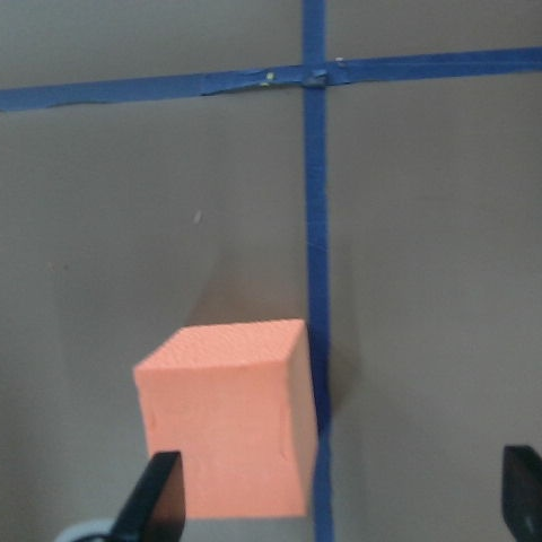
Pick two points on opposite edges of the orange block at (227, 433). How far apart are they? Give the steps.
Physical size ≈ 8.0 cm
Opposite edges: (220, 325), (233, 516)
Size in the image = √((233 − 220)² + (516 − 325)²) = 191 px
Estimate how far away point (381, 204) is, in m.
0.233
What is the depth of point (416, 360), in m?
0.243
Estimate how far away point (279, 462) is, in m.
0.194
